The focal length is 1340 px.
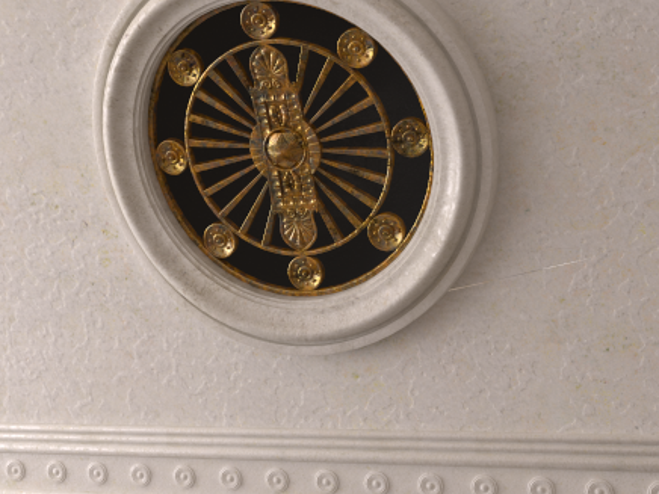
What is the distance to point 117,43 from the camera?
387 cm

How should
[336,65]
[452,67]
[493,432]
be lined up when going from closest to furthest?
[452,67], [493,432], [336,65]

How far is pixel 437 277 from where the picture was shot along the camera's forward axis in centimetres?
381

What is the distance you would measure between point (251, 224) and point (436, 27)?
1065 millimetres

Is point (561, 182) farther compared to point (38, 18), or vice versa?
point (38, 18)

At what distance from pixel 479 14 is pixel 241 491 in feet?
5.38

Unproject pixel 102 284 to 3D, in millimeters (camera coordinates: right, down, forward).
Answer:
(-729, 121, 4252)

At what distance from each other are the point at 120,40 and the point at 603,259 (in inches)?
58.8

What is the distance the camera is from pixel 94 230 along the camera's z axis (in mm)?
4215

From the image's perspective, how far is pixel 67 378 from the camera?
14.3 ft

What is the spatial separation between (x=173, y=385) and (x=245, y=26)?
3.90 feet

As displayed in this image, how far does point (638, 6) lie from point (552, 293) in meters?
0.81

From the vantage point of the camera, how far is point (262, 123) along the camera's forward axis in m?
3.86

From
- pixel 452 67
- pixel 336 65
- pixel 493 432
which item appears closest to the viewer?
pixel 452 67

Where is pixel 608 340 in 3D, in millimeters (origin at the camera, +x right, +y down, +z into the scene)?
(754, 256, 3728)

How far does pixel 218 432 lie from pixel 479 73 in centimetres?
139

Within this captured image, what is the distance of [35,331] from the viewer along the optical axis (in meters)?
4.38

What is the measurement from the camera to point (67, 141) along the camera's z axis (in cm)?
414

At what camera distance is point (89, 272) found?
4.26 m

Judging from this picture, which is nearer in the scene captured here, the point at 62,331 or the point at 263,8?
the point at 263,8

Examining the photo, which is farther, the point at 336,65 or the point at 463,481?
the point at 336,65

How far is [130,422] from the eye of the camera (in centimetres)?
430

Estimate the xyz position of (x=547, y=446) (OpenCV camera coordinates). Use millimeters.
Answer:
(606, 558, 3807)
